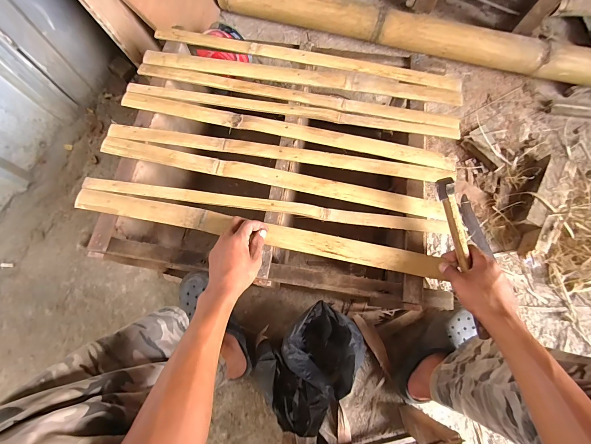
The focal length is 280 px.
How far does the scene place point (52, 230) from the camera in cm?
78.7

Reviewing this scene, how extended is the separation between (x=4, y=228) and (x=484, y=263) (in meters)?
1.167

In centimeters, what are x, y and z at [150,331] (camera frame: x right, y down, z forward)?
(-23.6, 17.8, 45.1)

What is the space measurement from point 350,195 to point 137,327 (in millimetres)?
417

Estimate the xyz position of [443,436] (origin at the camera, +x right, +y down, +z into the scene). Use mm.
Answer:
(268, 386, 499)

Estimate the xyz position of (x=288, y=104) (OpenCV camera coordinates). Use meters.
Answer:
(-0.014, -0.244, 0.574)

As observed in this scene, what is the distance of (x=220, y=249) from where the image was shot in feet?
1.402

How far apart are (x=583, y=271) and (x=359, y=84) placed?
761 mm

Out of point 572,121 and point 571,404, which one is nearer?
point 571,404

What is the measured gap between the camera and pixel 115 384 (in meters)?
0.323

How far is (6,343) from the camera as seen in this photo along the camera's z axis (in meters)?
0.690

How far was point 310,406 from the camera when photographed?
576mm

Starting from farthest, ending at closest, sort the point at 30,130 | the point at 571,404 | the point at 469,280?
1. the point at 30,130
2. the point at 469,280
3. the point at 571,404

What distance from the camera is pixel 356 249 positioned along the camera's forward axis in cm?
48.0

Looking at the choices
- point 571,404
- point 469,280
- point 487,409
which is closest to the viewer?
point 571,404

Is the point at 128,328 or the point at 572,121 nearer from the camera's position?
the point at 128,328

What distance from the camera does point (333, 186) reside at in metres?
0.515

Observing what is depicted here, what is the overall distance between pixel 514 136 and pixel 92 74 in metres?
1.324

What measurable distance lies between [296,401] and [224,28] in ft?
3.284

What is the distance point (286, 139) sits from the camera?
21.94 inches

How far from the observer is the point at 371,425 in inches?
25.98

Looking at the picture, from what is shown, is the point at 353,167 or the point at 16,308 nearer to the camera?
the point at 353,167

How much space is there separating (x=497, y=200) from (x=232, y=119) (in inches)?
29.33
